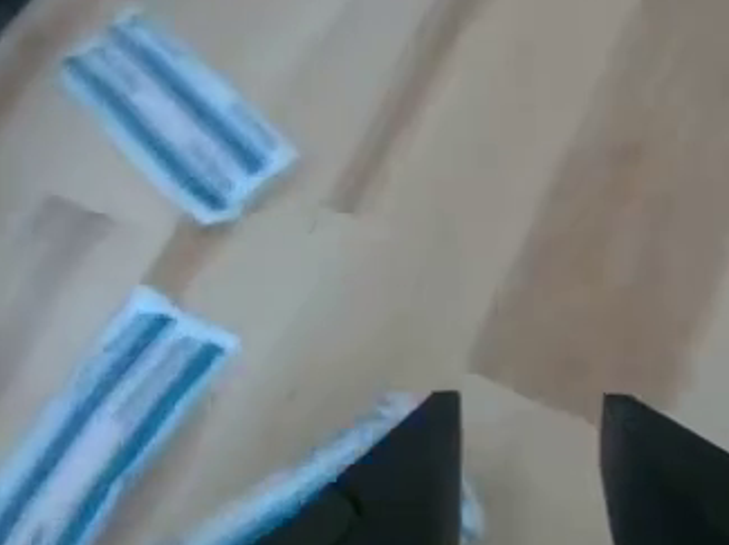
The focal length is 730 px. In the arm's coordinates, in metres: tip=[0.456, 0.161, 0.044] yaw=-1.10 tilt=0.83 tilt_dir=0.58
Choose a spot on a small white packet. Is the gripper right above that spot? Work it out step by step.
Small white packet: pixel (30, 528)
Where the gripper would land: (537, 491)
Error right in the picture ≈ -0.113 m
Error up in the picture ≈ -0.006 m
Picture right, in the arm's axes = (cos(yaw), sin(yaw)) = (cos(-1.10), sin(-1.10)) = (0.454, -0.891)
Picture up, in the arm's axes = (-sin(yaw), cos(yaw)) = (0.891, 0.454)
Move = error right × picture right + error up × picture up = -0.113 × (0.454, -0.891) + (-0.006) × (0.891, 0.454) = (-0.057, 0.098) m
New position = tip + move = (0.456, 0.161) + (-0.057, 0.098) = (0.399, 0.259) m
Length of the move = √((-0.057)² + 0.098²) = 0.113 m
Lined up (within 0.02 m)? 0.113 ≥ 0.02, so no
